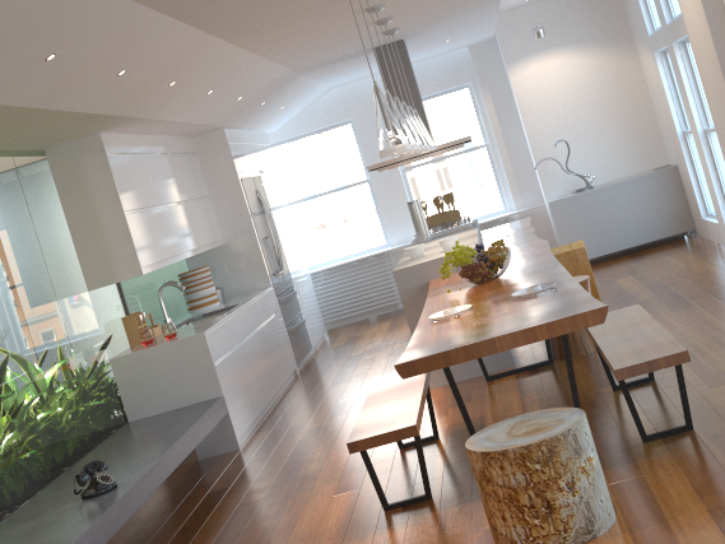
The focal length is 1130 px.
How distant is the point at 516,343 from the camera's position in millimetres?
4558

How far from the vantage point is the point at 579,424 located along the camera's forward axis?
4.10 metres

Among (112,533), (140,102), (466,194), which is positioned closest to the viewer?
(112,533)

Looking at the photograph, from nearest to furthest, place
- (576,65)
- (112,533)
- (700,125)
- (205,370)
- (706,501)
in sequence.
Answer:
(706,501) → (112,533) → (205,370) → (700,125) → (576,65)

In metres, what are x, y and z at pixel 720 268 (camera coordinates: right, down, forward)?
(2.82, -0.03, 8.89)

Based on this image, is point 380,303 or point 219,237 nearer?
point 219,237

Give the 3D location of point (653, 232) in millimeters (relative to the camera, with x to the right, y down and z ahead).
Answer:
(2873, -392, 11169)

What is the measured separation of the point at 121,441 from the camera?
272 inches

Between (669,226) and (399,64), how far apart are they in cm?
341

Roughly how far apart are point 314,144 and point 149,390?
550 cm

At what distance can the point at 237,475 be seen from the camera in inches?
266

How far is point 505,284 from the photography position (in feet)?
20.0

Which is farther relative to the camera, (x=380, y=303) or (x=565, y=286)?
(x=380, y=303)

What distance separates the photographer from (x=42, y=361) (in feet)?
21.5

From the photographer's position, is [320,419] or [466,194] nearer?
[320,419]

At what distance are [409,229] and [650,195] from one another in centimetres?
265

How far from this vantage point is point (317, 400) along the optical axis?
8.43 meters

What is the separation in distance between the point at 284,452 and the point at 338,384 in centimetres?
191

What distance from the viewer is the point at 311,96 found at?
11627 mm

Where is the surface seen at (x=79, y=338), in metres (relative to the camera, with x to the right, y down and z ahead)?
(-1.79, 0.42, 7.18)

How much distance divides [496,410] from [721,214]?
4.20 metres

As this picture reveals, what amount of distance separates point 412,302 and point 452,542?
3.17 metres

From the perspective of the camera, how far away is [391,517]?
504cm
